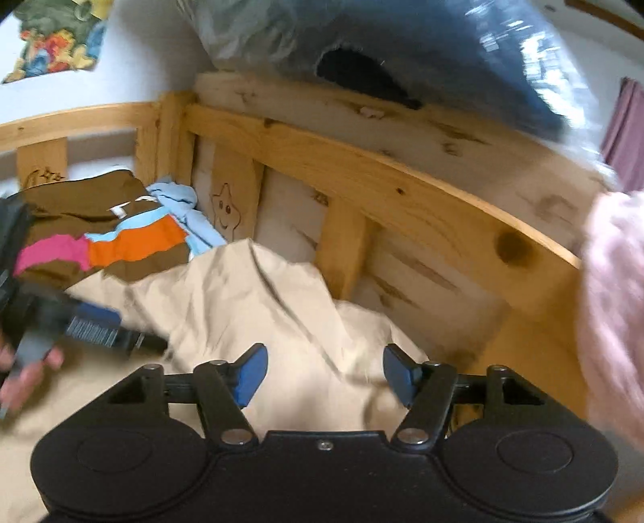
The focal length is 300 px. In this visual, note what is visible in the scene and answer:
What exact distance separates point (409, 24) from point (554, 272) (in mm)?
203

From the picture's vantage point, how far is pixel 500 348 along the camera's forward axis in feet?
0.659

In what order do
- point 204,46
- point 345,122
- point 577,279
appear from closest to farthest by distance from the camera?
point 577,279
point 345,122
point 204,46

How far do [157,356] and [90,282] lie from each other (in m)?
0.159

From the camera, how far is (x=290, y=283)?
264mm

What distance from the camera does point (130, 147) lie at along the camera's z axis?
503 millimetres

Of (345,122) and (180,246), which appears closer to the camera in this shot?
(345,122)

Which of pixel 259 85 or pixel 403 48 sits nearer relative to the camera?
pixel 403 48

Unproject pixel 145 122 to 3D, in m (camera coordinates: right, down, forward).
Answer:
(-0.371, -0.316, 0.479)

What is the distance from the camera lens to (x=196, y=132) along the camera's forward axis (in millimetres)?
476

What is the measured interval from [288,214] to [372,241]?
0.122 meters

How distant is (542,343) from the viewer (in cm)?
17.3

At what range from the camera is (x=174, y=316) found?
0.251 meters

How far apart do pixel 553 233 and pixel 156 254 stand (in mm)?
451

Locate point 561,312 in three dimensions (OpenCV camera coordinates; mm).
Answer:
(162, 25, 158)

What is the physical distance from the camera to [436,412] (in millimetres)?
63

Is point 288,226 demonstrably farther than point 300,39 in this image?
Yes

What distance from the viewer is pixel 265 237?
0.409m

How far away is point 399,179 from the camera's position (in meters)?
0.230

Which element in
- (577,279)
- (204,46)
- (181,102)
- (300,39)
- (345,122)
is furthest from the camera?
(181,102)

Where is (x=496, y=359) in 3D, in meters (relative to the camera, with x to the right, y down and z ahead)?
(0.136, 0.067, 0.205)

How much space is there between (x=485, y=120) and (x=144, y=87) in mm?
658

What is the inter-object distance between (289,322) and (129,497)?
20.2cm
